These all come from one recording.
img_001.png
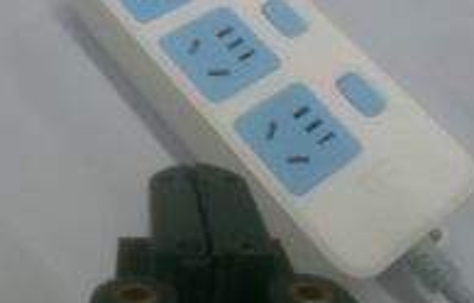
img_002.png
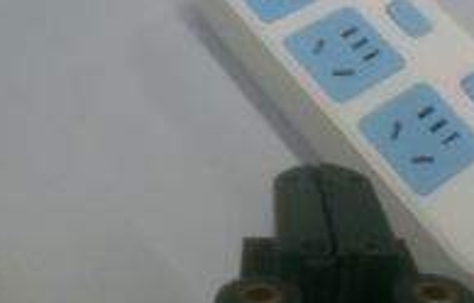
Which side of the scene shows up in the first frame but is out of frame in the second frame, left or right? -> right
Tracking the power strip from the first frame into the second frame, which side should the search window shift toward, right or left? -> right
